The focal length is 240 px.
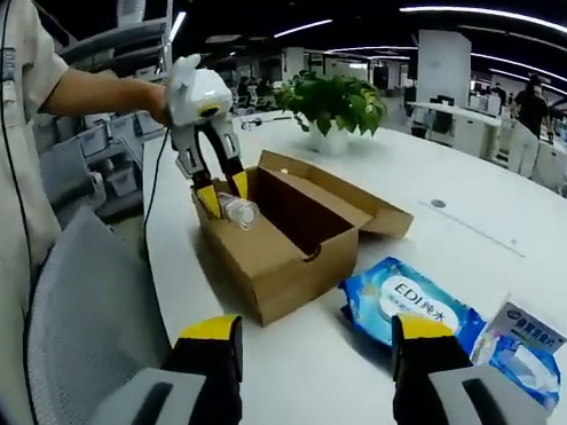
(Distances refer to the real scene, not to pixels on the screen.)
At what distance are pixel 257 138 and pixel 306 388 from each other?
106.3 cm

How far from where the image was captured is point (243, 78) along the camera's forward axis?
5.842 m

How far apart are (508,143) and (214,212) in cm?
311.9

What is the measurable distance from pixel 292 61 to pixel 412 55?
322.4 centimetres

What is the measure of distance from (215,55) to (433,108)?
5.635 meters

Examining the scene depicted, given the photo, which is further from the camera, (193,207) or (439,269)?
(193,207)

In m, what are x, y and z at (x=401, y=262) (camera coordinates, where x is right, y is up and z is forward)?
(0.158, -0.069, 0.294)

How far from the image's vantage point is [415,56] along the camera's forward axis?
14.349ft

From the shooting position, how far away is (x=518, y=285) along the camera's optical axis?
245 mm

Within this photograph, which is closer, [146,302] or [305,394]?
[305,394]

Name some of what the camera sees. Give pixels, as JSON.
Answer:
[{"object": "box", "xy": [281, 239]}]

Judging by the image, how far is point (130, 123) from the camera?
1.942m

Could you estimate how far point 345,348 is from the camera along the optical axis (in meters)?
0.243

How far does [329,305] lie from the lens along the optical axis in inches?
11.87

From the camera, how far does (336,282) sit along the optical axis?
0.322 metres

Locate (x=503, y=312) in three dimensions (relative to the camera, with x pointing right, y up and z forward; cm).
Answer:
(26.1, -12.5, 18.2)

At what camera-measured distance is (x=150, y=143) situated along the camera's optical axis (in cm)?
140.7

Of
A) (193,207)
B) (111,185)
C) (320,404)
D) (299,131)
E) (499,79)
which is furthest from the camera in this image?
(499,79)
